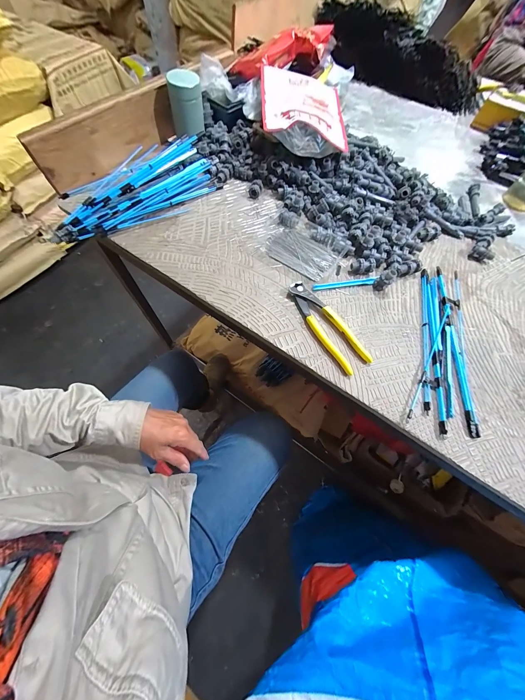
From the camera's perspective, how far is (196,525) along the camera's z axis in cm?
41.5

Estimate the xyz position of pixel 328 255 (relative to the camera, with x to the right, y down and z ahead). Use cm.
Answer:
(11.8, -16.9, 44.8)

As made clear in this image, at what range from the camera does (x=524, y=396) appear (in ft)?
1.143

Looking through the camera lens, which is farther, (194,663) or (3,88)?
(3,88)

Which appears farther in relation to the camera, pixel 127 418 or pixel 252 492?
pixel 252 492

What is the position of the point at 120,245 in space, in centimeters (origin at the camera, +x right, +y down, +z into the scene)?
(-24.7, -18.2, 43.5)

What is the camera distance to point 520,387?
35.4cm

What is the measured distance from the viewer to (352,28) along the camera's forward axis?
2.179 ft

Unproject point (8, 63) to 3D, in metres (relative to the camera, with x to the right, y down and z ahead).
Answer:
(-0.901, -1.017, 0.884)

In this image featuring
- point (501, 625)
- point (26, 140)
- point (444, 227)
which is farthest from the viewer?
point (444, 227)

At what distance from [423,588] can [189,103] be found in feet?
3.138

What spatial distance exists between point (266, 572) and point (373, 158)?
118.2 centimetres

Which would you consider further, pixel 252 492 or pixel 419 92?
pixel 419 92

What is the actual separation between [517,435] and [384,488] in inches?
23.49

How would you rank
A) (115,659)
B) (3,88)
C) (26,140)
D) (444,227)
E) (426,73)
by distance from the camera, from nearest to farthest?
(115,659) → (26,140) → (444,227) → (426,73) → (3,88)

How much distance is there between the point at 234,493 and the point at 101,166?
0.678 m

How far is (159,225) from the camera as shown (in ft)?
1.498

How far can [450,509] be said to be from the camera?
2.460 feet

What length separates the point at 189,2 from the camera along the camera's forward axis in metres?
1.394

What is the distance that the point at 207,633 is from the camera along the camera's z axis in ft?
2.459

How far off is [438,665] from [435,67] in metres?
1.184

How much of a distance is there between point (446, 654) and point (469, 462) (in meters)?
0.213

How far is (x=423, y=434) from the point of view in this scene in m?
0.322
